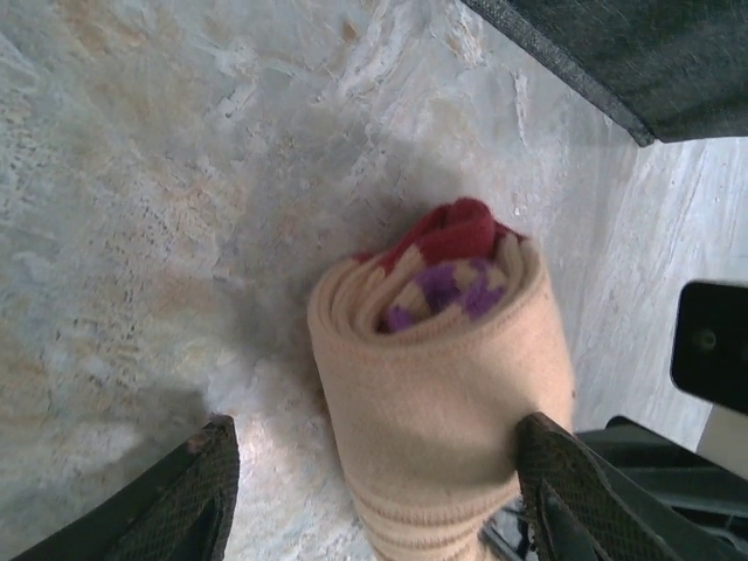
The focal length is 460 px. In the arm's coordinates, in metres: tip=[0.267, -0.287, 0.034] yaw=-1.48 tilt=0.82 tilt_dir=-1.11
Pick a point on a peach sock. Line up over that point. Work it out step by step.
Peach sock: pixel (438, 387)
Spot straight below the gripper: (379, 440)
Error right in the image ≈ 0.007 m
Error up in the image ≈ 0.012 m
Image right, in the arm's axes = (cos(yaw), sin(yaw)) = (cos(-1.48), sin(-1.48)) = (0.091, -0.996)
Image up, in the arm's axes = (-sin(yaw), cos(yaw)) = (0.996, 0.091)
Move = error right · image right + error up · image up = 0.007 · (0.091, -0.996) + 0.012 · (0.996, 0.091) = (0.013, -0.006) m
Goal = tip + move = (0.267, -0.287) + (0.013, -0.006) = (0.280, -0.293) m
Distance to move = √(0.013² + (-0.006)²) = 0.014 m
Lined up already (within 0.02 m)? 0.014 < 0.02, so yes
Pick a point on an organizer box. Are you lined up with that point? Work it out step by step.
Organizer box: pixel (620, 60)
Spot straight below the gripper: (379, 440)
Error right in the image ≈ 0.125 m
Error up in the image ≈ 0.095 m
Image right, in the arm's axes = (cos(yaw), sin(yaw)) = (cos(-1.48), sin(-1.48)) = (0.091, -0.996)
Image up, in the arm's axes = (-sin(yaw), cos(yaw)) = (0.996, 0.091)
Move = error right · image right + error up · image up = 0.125 · (0.091, -0.996) + 0.095 · (0.996, 0.091) = (0.106, -0.116) m
Goal = tip + move = (0.267, -0.287) + (0.106, -0.116) = (0.373, -0.403) m
Distance to move = √(0.106² + (-0.116)²) = 0.157 m
Lined up (within 0.02 m)? 0.157 ≥ 0.02, so no
